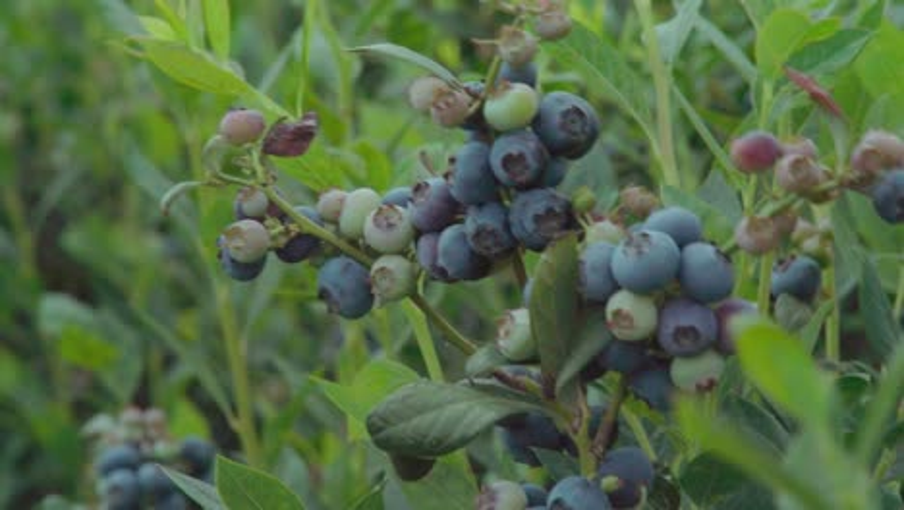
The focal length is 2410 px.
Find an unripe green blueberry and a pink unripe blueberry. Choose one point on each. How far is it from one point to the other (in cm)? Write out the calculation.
Unripe green blueberry: at (516, 335), depth: about 54.4 cm
Pink unripe blueberry: at (756, 151), depth: about 51.5 cm
Offset in the image plane: about 6.4 cm
Depth offset = 54.4 - 51.5 = 2.9 cm
Straight-line distance = sqrt(offset in the image plane^2 + depth offset^2) = sqrt(6.4^2 + 2.9^2) = 7.0 cm
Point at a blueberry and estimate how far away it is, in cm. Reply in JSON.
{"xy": [646, 261], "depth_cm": 50.2}
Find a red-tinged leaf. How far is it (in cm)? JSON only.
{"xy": [814, 91], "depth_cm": 55.7}
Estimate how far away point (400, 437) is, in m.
0.537
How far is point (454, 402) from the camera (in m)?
0.542
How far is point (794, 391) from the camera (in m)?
0.426
